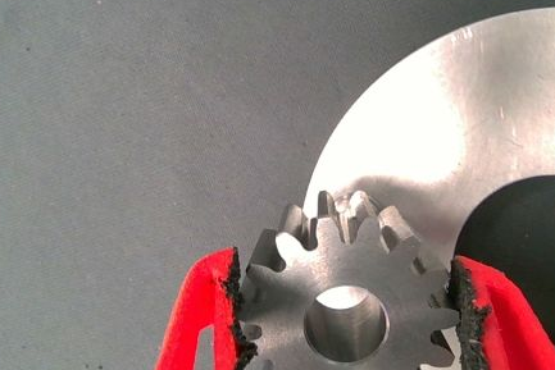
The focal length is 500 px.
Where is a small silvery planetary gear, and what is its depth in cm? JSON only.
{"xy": [345, 318], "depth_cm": 10.1}
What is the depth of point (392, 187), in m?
0.136
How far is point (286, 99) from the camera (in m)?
0.146
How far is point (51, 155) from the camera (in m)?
0.161
